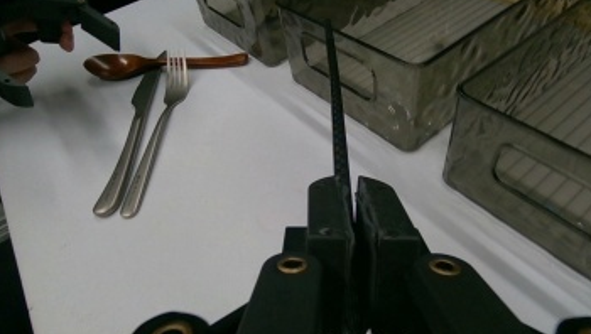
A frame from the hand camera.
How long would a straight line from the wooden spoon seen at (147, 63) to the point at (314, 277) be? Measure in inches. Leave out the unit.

15.8

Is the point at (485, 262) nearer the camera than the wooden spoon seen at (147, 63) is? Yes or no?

Yes.

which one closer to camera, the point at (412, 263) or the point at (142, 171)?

point at (412, 263)

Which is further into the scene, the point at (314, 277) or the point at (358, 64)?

point at (358, 64)

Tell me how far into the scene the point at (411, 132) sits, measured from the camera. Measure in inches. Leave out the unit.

10.1

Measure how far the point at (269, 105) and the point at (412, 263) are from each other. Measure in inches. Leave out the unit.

11.2

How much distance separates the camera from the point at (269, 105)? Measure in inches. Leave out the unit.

13.4

